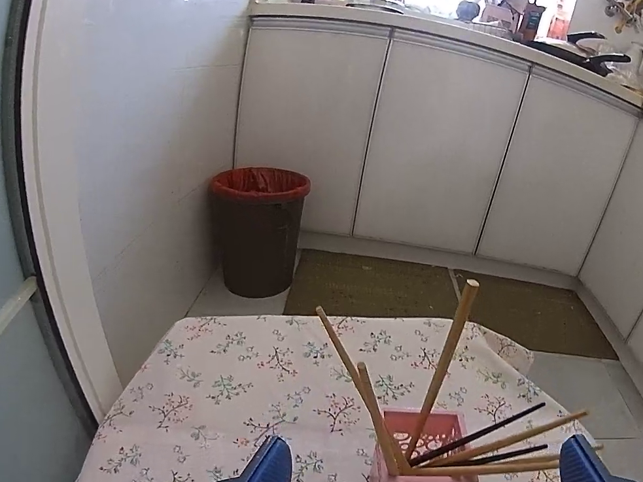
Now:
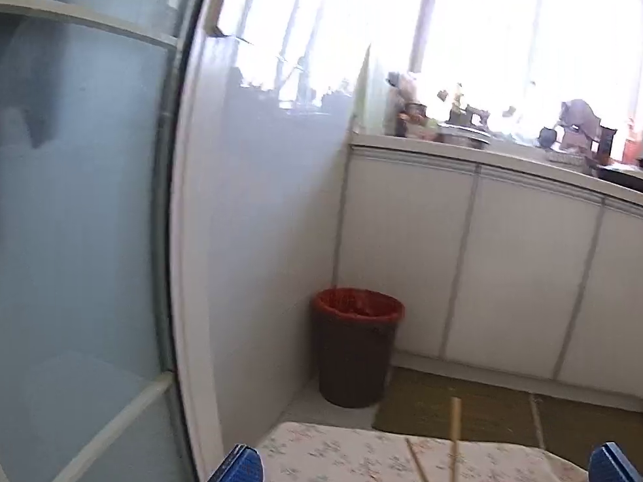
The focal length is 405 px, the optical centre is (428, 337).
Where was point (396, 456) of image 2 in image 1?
[311, 342]
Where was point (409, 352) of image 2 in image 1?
[318, 231]
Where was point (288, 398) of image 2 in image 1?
[192, 296]
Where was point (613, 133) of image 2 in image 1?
[541, 10]
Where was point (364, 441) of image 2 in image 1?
[272, 328]
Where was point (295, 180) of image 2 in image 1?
[186, 51]
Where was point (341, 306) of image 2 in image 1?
[241, 186]
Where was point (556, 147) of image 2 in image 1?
[477, 19]
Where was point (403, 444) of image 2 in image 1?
[317, 326]
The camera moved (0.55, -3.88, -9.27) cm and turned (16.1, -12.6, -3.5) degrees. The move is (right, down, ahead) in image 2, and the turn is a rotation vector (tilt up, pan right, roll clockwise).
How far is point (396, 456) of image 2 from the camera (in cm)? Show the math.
Match in image 1: (311, 342)
Lens distortion: small
With the camera's turn undone = (311, 342) rotated by (-16.1, 12.6, 3.5) degrees = (397, 453)
Disparity in y = 453 − 456 = -3 px, too small to triangulate
Depth ≈ 61.8 cm
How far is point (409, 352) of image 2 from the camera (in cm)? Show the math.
Match in image 1: (318, 231)
Lens distortion: small
With the camera's turn undone = (318, 231) rotated by (-16.1, 12.6, 3.5) degrees = (415, 346)
Disparity in x = 415 − 409 = 6 px, too small to triangulate
Depth ≈ 139.1 cm
